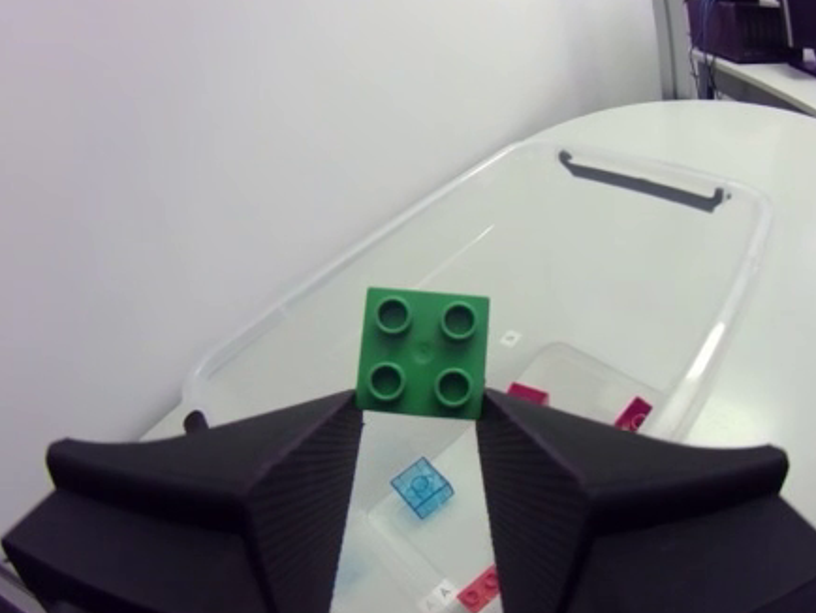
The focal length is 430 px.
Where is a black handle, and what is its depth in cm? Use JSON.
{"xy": [672, 194], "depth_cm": 22.2}
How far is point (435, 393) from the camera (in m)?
0.099
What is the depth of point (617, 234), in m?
0.274
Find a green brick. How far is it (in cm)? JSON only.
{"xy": [429, 352], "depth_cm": 10.3}
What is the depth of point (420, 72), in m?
0.575
